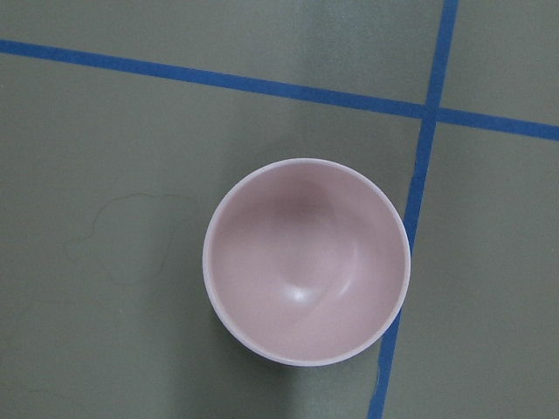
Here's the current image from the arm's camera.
Depth of the spot at pixel (106, 209) from the viewer (mm)? Answer: 303 millimetres
Along the viewing direction, how far away is the spot at pixel (202, 103) (mm)? Answer: 298 millimetres
What's the depth to the spot at pixel (332, 255) (mm)? Answer: 286 millimetres
For this image, determine the depth of the spot at pixel (462, 364). Use mm. Answer: 285 millimetres
How far does the spot at pixel (202, 103) sit from the spot at pixel (268, 125) (mm)? Answer: 52 millimetres
distance camera the spot at pixel (268, 125)
Use mm. Answer: 294 millimetres
How far away does the spot at pixel (419, 154) sit from the point where this was shot (mm)? Answer: 286 millimetres
